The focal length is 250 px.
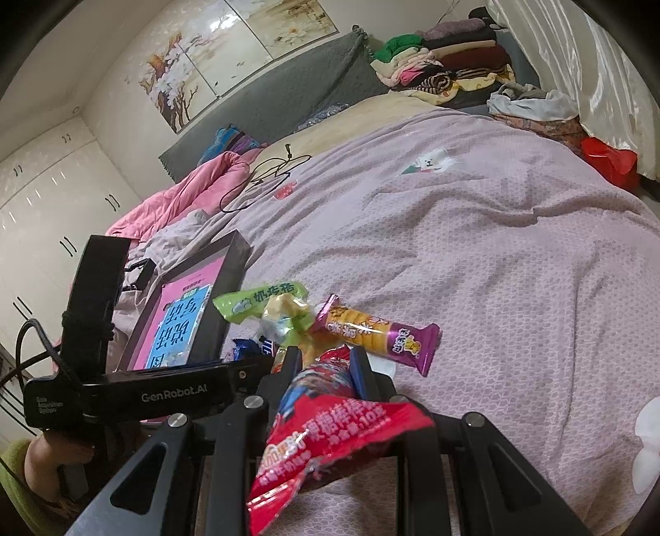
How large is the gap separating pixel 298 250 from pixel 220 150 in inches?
80.56

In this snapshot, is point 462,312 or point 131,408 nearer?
point 131,408

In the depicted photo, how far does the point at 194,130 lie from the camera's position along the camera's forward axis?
1754 mm

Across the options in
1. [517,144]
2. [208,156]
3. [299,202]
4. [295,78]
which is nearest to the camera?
[517,144]

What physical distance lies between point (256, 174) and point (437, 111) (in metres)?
0.74

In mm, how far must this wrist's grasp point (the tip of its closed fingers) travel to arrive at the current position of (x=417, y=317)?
67

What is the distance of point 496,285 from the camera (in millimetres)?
140

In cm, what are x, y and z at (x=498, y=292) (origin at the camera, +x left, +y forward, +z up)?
(-11.0, 13.6, -0.3)

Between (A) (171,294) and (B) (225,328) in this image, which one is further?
(A) (171,294)

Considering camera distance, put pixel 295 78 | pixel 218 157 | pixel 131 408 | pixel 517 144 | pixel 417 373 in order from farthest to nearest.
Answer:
1. pixel 295 78
2. pixel 218 157
3. pixel 517 144
4. pixel 417 373
5. pixel 131 408

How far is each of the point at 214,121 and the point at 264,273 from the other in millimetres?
2216

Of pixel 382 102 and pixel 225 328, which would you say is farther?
pixel 382 102

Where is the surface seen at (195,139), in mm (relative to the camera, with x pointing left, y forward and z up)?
(1220, 1810, 1371)

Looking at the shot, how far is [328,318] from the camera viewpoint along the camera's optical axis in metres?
0.17

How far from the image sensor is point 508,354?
0.11 meters

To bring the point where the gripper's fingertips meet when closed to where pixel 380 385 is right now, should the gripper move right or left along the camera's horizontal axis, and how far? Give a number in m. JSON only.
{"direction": "right", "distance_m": 0.019}

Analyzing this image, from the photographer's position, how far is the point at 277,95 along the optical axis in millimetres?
1555

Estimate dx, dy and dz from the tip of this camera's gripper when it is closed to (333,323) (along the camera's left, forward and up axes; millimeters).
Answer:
(-3, 38, 13)

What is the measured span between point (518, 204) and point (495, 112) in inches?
50.57

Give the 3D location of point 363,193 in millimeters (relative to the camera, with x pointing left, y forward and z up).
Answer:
(-47, 314, 124)

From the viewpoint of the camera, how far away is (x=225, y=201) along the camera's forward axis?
0.80 metres

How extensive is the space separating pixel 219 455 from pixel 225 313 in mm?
134

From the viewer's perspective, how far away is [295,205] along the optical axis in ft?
1.28

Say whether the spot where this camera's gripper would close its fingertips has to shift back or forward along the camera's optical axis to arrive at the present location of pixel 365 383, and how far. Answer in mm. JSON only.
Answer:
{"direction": "back", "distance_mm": 41}

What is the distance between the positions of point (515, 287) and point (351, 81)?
2.05 metres

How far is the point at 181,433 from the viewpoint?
5.8 centimetres

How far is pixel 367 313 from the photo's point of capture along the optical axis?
0.18 m
